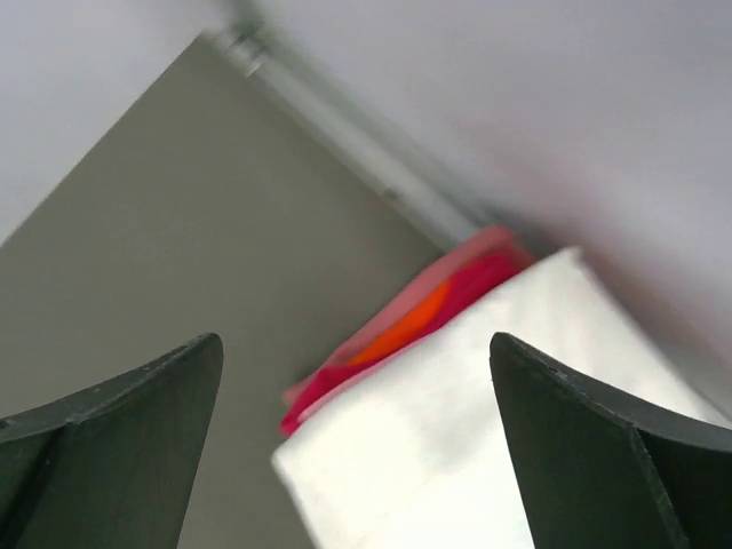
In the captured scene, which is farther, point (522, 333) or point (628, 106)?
point (522, 333)

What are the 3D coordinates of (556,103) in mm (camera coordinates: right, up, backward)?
(95, 87, -222)

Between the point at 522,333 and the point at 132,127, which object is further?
the point at 132,127

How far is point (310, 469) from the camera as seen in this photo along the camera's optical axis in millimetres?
302

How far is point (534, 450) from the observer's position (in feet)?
0.367

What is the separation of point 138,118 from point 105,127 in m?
0.040

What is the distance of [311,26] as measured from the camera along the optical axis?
0.406 m

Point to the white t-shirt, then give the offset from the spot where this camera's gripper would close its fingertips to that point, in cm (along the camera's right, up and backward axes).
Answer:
[458,435], offset (6.5, -8.5, -14.9)

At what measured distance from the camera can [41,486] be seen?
6.4 cm

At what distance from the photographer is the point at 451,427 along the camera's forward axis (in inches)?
11.85

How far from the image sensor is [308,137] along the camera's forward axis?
46.0 centimetres

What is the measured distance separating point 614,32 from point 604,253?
0.586 feet

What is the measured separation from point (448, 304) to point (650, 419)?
0.284 meters

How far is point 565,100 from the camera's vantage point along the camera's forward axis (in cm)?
21.4

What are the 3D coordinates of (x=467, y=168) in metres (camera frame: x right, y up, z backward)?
(0.087, 0.094, -0.384)

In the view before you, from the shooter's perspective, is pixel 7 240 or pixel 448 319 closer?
pixel 448 319

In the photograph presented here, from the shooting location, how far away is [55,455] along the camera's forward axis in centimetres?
6.7

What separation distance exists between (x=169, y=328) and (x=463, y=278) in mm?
297
